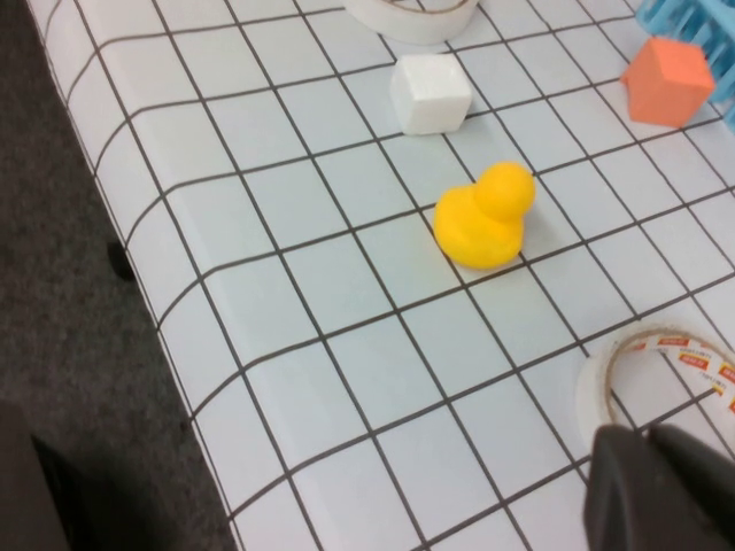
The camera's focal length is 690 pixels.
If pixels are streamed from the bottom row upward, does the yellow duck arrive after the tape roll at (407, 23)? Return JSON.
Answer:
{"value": "no"}
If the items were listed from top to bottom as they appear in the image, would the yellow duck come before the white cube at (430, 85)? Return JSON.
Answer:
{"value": "no"}
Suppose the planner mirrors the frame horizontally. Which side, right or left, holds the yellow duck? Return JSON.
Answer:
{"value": "left"}
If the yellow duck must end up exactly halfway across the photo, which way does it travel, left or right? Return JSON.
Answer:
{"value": "left"}
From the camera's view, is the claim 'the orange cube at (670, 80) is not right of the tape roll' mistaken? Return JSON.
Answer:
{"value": "yes"}
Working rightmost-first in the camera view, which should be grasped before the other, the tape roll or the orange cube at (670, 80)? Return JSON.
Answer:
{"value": "the orange cube"}
